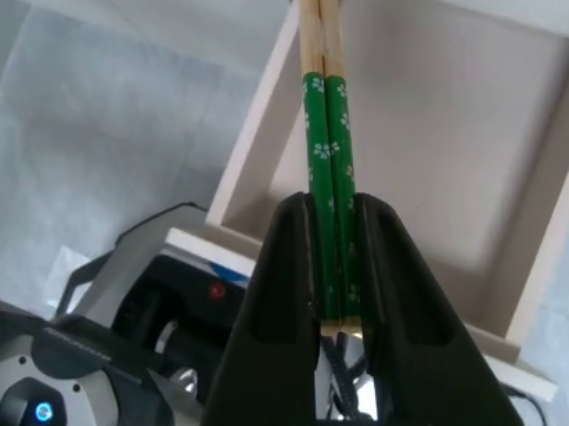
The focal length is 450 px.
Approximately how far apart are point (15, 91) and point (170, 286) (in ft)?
2.423

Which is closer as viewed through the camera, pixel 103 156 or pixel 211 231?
pixel 211 231

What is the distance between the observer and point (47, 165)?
3.781 ft

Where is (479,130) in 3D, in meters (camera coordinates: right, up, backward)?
(0.266, 0.112, -0.607)

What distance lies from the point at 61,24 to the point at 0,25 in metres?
0.132

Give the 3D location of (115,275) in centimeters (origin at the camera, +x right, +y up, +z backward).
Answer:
(-30.0, -11.2, -81.4)

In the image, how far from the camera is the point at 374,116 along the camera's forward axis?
0.635 m

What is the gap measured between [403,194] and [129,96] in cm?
77.1

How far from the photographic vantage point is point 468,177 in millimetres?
603

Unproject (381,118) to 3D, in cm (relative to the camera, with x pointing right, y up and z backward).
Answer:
(13.6, 13.3, -63.4)

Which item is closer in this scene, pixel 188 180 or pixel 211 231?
pixel 211 231

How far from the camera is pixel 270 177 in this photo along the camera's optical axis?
0.623 m

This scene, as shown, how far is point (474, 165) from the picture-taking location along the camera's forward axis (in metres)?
0.604

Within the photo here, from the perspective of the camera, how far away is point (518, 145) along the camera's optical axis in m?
0.595

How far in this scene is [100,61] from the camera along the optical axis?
1129mm

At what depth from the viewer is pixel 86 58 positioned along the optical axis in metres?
1.136

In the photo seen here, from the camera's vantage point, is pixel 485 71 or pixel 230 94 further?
pixel 230 94

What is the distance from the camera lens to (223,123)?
3.443 feet

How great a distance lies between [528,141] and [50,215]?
1.077 meters

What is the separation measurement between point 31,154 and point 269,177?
2.729 ft

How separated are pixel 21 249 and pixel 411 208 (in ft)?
3.366
